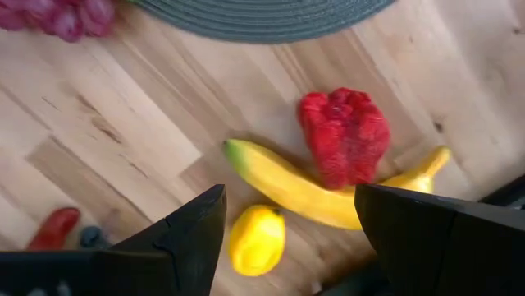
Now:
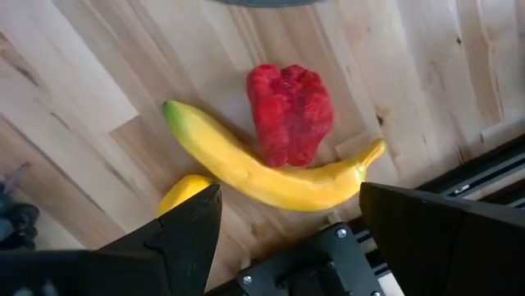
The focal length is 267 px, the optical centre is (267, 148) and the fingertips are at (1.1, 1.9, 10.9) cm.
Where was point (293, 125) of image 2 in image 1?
[349, 148]
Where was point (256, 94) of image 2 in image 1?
[309, 122]
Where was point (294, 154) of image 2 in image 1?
[354, 175]
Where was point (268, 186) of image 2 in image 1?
[330, 208]
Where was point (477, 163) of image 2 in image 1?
out of view
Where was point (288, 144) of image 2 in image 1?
[346, 166]
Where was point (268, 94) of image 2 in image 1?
[321, 121]
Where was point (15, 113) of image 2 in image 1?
[104, 169]
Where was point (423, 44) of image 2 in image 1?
[474, 42]
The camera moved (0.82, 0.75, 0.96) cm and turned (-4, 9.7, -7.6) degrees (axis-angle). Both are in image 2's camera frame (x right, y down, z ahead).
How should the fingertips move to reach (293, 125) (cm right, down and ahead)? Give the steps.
Match in image 1: (349, 148)
Lens distortion: small
Without the rotation = (349, 148) rotated by (4, -9.7, 7.6) degrees = (302, 137)
Parallax in y = 137 - 125 = 12 px
Pixels from centre = 137 - 148 = -11 px
Depth = (focal length * move down - pixels from centre * move ahead) / parallax = (267 * 0.75 - (-11) * 0.96) / 12 = (200.25 - (-10.56)) / 12 = 210.81 / 12 = 17.6 cm
Right of the camera = (x - centre x) * depth / focal length = (293 - 267) * 17.6 / 267 = 1.7 cm
Down from the camera = (y - centre y) * depth / focal length = (125 - 148) * 17.6 / 267 = -1.5 cm
From the fingertips = (right, down, depth) - fingertips = (1.7, -1.5, 17.6) - (1.1, 1.9, 10.9) = (0.6, -3.4, 6.7) cm
Between the fingers? no
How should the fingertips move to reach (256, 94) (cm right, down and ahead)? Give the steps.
Match in image 1: (309, 122)
Lens distortion: small
Without the rotation = (309, 122) rotated by (4, -9.7, 7.6) degrees = (268, 106)
Parallax in x = 268 - 256 = 12 px
Pixels from centre = 268 - 267 = 1 px
Depth = (focal length * move right - pixels from centre * move ahead) / parallax = (267 * 0.82 - 1 * 0.96) / 12 = (218.94 - 0.96) / 12 = 217.98 / 12 = 18.2 cm
Right of the camera = (x - centre x) * depth / focal length = (256 - 267) * 18.2 / 267 = -0.7 cm
Down from the camera = (y - centre y) * depth / focal length = (94 - 148) * 18.2 / 267 = -3.7 cm
From the fingertips = (right, down, depth) - fingertips = (-0.7, -3.7, 18.2) - (1.1, 1.9, 10.9) = (-1.8, -5.6, 7.3) cm
Between the fingers? no
